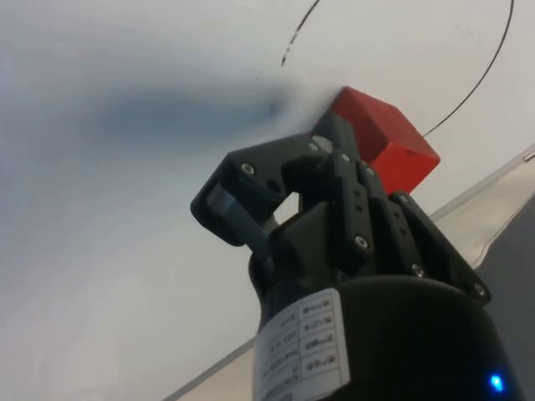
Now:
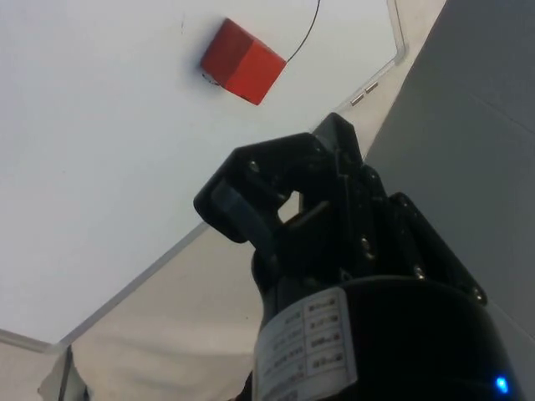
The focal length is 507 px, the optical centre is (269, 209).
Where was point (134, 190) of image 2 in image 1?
[194, 292]
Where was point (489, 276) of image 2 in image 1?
out of view
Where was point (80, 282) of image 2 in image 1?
[133, 380]
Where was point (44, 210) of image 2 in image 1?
[74, 330]
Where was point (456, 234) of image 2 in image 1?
out of view
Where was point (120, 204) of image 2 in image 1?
[177, 307]
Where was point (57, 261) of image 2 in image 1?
[100, 369]
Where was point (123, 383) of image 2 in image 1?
out of view
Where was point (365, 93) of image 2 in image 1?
out of view
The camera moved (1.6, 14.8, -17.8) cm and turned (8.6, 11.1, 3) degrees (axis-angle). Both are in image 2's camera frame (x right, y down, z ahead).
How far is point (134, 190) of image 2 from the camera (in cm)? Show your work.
In image 1: (194, 292)
Lens distortion: small
With the camera's turn undone = (194, 292) rotated by (-8.6, -11.1, -3) degrees = (91, 386)
Parallax in y = 386 - 190 = 196 px
Pixels from centre = 386 - 209 = 177 px
Depth = (focal length × move down - pixels from centre × move ahead) / parallax = (507 × 14.8 - 177 × (-17.8)) / 196 = (7503.6 - (-3150.6)) / 196 = 10654.2 / 196 = 54.4 cm
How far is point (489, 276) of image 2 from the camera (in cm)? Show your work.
In image 1: out of view, so can't triangulate
Depth by eye ≈ 64.1 cm
